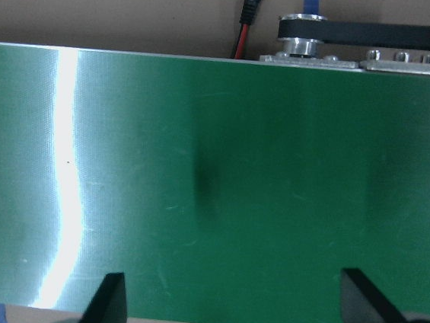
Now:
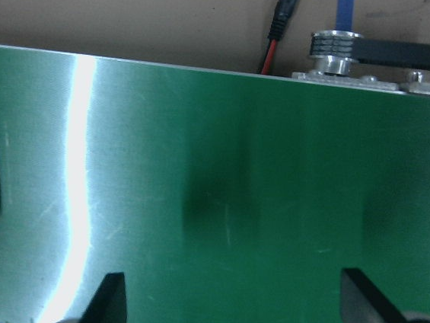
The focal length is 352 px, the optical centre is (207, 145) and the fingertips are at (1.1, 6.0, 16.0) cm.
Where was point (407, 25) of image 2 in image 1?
[370, 5]
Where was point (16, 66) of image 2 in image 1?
out of view
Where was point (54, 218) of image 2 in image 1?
[44, 204]
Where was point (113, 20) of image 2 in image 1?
[91, 11]
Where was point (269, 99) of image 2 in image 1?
[238, 82]
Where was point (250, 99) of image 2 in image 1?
[223, 82]
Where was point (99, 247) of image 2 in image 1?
[93, 230]
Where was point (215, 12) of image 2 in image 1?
out of view
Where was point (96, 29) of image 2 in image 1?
[76, 20]
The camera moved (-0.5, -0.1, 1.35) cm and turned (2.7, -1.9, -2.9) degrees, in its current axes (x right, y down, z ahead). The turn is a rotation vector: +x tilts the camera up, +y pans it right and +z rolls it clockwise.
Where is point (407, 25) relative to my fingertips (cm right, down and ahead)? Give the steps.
Same point in image 1: (370, 5)
Lens distortion: small
With the camera's turn undone = (370, 5) rotated by (-2.7, 1.9, 2.9) degrees = (388, 30)
Shift in x = 388 - 407 = -19 px
Pixels from centre = 388 - 207 = 181 px
Depth = (focal length × move right - pixels from centre × move ahead) / shift = (352 × (-0.5) - 181 × 1.35) / (-19) = (-176 - 244.35) / (-19) = -420.35 / (-19) = 22.1 cm
Right of the camera ≈ 12.7 cm
Down from the camera ≈ -7.6 cm
Offset = (right, down, depth) - fingertips = (12.7, -7.6, 22.1) - (1.1, 6.0, 16.0) = (11.6, -13.6, 6.1) cm
Would closing now pinch that exact spot? no
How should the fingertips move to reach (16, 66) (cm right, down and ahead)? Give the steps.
Same point in image 1: out of view, so can't triangulate
Estimated depth ≈ 17.3 cm
Right of the camera = (x - centre x) × depth / focal length = (16 - 207) × 17.3 / 352 = -9.4 cm
Down from the camera = (y - centre y) × depth / focal length = (66 - 145) × 17.3 / 352 = -3.9 cm
Offset = (right, down, depth) - fingertips = (-9.4, -3.9, 17.3) - (1.1, 6.0, 16.0) = (-10.5, -9.9, 1.3) cm
Would closing now pinch that exact spot? no
